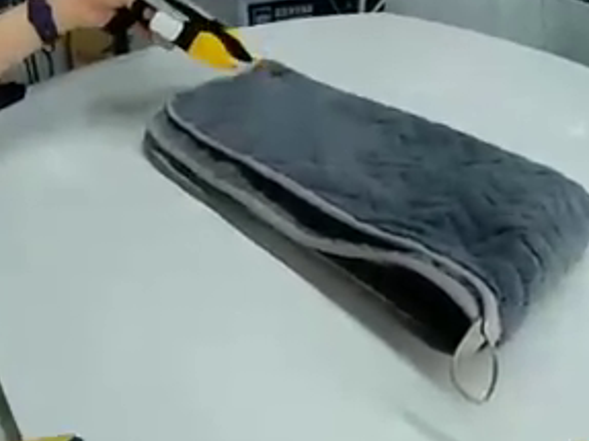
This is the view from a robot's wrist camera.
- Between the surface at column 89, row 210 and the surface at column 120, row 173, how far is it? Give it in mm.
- approx 58 mm
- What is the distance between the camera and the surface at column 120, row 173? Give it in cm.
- The surface at column 120, row 173 sits about 35.7 cm away.
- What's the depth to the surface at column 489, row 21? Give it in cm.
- The surface at column 489, row 21 sits about 224.0 cm away.
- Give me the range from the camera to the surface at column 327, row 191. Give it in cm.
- Estimated at 25.1 cm.
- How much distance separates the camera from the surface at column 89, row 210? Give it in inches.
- Around 12.2 in.
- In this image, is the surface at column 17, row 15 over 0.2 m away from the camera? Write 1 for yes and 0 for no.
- 1
